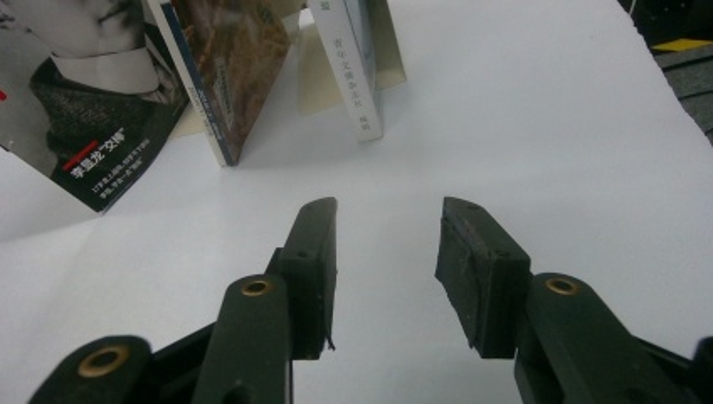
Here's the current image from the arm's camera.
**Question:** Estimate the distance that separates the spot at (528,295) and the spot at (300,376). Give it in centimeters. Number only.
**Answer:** 12.5

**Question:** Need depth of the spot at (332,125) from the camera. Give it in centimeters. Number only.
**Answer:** 26.1

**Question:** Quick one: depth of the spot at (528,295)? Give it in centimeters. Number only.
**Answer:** 6.9

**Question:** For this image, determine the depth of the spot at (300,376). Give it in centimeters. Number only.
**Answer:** 16.2

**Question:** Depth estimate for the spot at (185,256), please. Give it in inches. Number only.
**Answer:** 9.1

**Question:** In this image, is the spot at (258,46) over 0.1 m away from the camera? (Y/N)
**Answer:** Y

